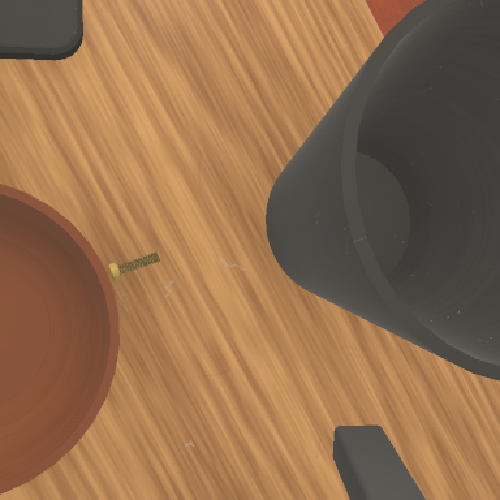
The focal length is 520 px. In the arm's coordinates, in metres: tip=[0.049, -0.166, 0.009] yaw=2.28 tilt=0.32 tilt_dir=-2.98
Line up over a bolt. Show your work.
Bolt: at (132, 266)
Where the gripper would land: (141, 380)
Offset right in the image ≈ -0.003 m
Offset up in the image ≈ 0.041 m
Image right, in the arm's axes = (cos(yaw), sin(yaw)) = (cos(2.28), sin(2.28)) = (-0.651, 0.759)
Image up, in the arm's axes = (-sin(yaw), cos(yaw)) = (-0.759, -0.651)
Move = offset right · image right + offset up · image up = -0.003 · (-0.651, 0.759) + 0.041 · (-0.759, -0.651) = (-0.029, -0.029) m
Target = tip + move = (0.049, -0.166) + (-0.029, -0.029) = (0.020, -0.195) m
Length of the move = √((-0.029)² + (-0.029)²) = 0.041 m
Lined up before the move (within 0.02 m)? 0.041 ≥ 0.02, so no
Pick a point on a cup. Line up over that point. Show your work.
Cup: at (430, 189)
Where the gripper would land: (141, 380)
Offset right in the image ≈ 0.105 m
Offset up in the image ≈ 0.068 m
Image right, in the arm's axes = (cos(yaw), sin(yaw)) = (cos(2.28), sin(2.28)) = (-0.651, 0.759)
Image up, in the arm's axes = (-sin(yaw), cos(yaw)) = (-0.759, -0.651)
Move = offset right · image right + offset up · image up = 0.105 · (-0.651, 0.759) + 0.068 · (-0.759, -0.651) = (-0.120, 0.035) m
Target = tip + move = (0.049, -0.166) + (-0.120, 0.035) = (-0.071, -0.131) m
Length of the move = √((-0.120)² + 0.035²) = 0.125 m
Lined up before the move (within 0.02 m)? 0.125 ≥ 0.02, so no
